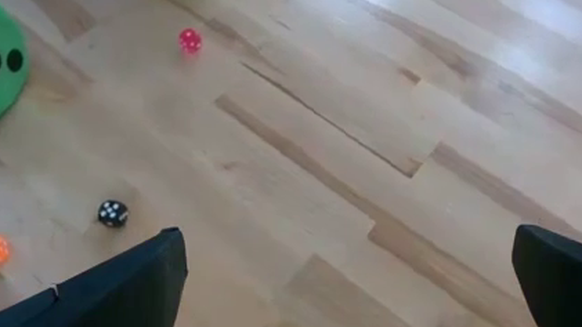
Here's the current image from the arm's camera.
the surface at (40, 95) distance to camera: 35 centimetres
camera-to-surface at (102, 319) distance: 7 centimetres
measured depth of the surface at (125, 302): 8 centimetres
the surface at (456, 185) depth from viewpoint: 32 centimetres
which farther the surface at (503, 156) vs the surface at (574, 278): the surface at (503, 156)
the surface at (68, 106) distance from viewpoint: 35 centimetres
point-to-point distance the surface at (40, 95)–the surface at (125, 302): 33 centimetres
